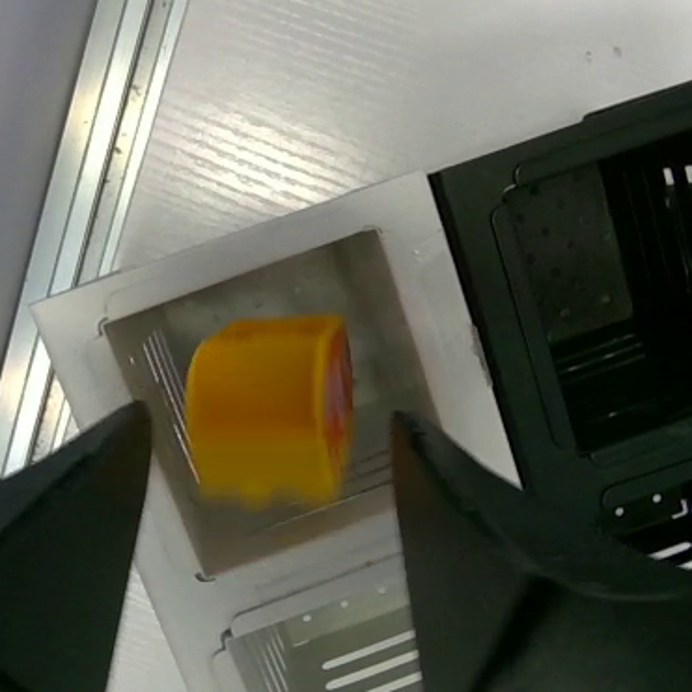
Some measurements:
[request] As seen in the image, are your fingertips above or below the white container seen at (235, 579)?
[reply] above
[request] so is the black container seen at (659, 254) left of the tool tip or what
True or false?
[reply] false
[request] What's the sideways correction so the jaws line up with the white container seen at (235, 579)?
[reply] 1.1 cm left
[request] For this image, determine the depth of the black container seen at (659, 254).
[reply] about 26.8 cm
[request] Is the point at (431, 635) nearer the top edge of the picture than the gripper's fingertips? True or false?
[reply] false
